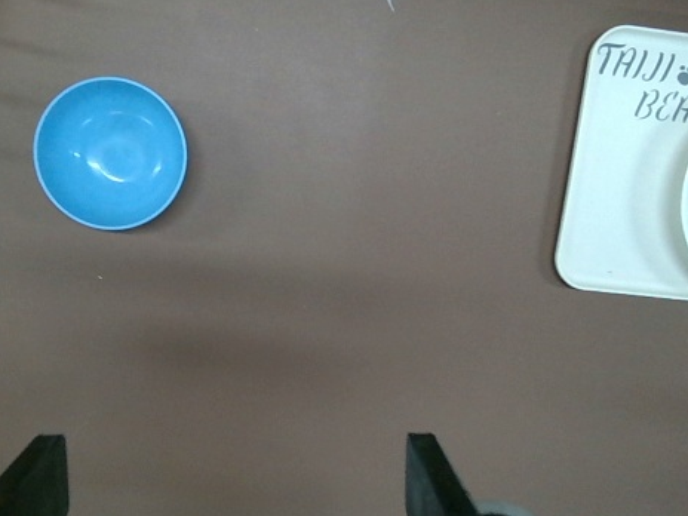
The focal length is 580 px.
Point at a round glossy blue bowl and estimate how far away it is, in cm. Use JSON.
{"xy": [110, 144], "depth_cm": 54.2}
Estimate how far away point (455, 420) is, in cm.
60.4
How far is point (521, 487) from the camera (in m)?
0.616
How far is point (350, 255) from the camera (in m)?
0.579
